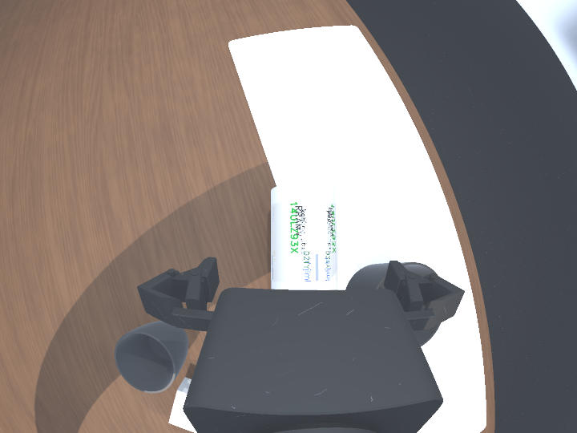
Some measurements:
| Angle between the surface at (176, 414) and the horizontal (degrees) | 0 |
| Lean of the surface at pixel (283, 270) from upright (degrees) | 45 |
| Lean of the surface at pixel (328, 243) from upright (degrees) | 57 |
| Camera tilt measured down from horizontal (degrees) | 79 |
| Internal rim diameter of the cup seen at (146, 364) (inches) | 2 |
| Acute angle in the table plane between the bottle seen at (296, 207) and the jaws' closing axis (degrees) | 88 |
